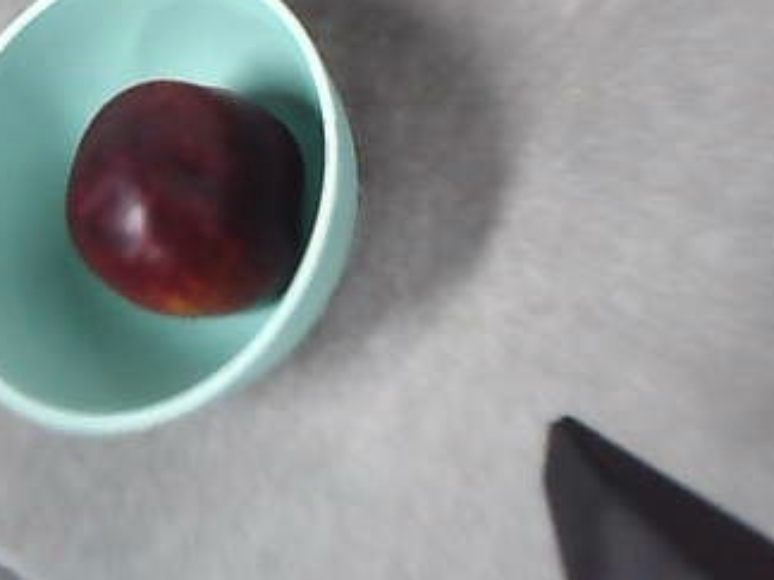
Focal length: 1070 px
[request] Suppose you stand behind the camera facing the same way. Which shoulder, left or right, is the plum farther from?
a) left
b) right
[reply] b
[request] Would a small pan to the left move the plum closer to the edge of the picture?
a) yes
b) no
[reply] b
